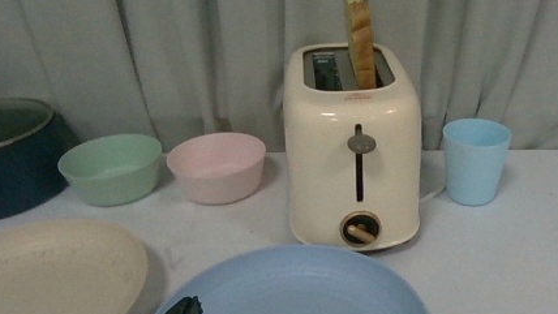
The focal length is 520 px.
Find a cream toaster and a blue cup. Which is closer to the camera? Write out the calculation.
Cream toaster: pixel (352, 138), depth ≈ 45.3 cm
Blue cup: pixel (480, 158), depth ≈ 57.9 cm
Comparison: 45.3 < 57.9
Closer: cream toaster
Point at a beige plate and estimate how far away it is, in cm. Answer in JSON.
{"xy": [30, 297], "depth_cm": 48.4}
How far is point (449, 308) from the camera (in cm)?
47.1
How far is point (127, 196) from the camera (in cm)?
62.5
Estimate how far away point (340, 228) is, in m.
0.50
